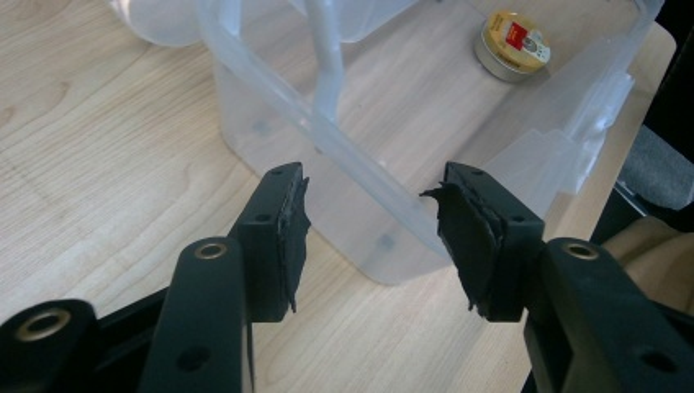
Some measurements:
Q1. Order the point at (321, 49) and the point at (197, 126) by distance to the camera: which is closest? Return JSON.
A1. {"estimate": "point at (321, 49)"}

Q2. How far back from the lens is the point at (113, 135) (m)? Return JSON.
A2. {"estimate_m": 0.226}

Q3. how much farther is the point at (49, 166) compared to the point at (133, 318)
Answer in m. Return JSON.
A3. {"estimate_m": 0.142}

